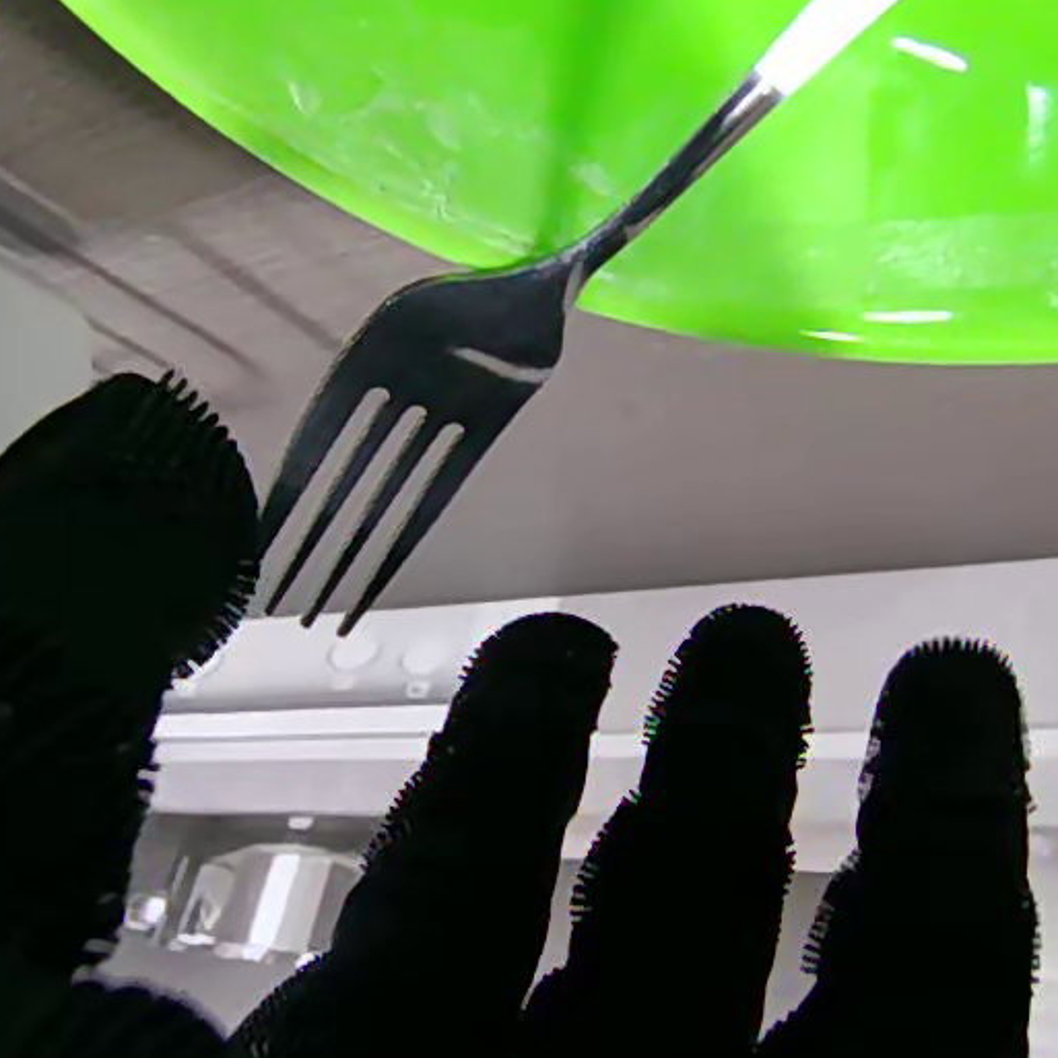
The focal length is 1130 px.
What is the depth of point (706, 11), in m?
0.12
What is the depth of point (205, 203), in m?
0.22
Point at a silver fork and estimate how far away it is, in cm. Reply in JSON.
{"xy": [458, 345], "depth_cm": 13.5}
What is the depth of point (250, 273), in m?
0.24
